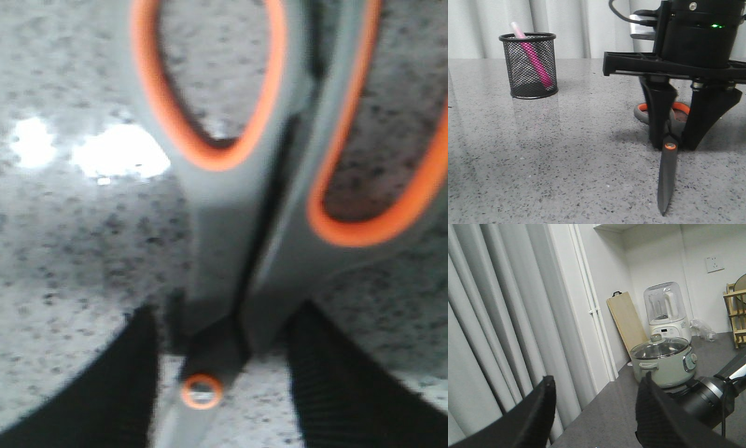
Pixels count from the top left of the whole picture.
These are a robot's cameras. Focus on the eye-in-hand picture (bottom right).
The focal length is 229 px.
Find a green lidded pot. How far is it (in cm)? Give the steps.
Position in the image: (662, 359)
Endpoints: (633, 367), (694, 354)
Size in the image = √((694 - 633)² + (367 - 354)²) = 62 px
True size ≈ 23.7 cm
Distance = focal length · true size / size in the image = 229 · 23.7 / 62 = 87.5 cm
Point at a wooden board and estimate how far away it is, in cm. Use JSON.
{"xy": [627, 324], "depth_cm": 125.9}
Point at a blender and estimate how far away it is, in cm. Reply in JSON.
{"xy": [665, 312], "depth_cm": 127.0}
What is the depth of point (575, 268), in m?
0.99
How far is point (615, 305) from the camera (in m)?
1.21
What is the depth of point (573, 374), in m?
0.91
